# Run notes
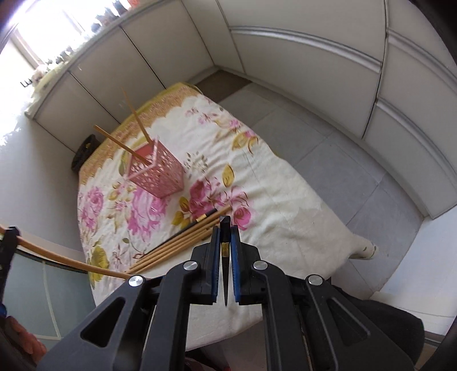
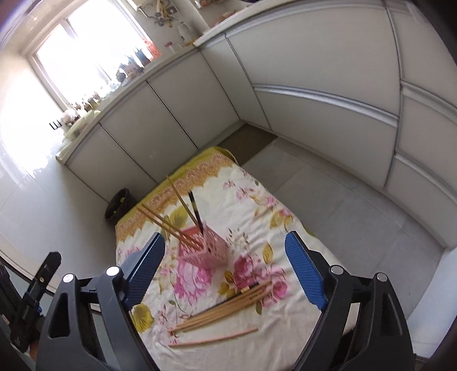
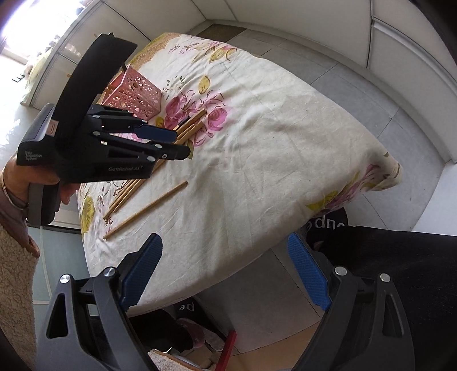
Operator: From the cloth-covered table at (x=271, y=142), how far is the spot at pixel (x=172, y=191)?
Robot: about 142 mm
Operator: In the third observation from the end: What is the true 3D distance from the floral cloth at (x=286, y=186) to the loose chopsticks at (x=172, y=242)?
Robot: about 228 mm
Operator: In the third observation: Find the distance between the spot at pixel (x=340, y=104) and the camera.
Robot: about 441 mm
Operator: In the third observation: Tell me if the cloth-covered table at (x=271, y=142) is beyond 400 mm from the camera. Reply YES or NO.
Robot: NO
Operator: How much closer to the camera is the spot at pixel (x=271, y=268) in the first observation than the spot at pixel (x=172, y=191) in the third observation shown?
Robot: 156 mm
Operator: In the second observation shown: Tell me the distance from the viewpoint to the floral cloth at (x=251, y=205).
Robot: about 469 mm
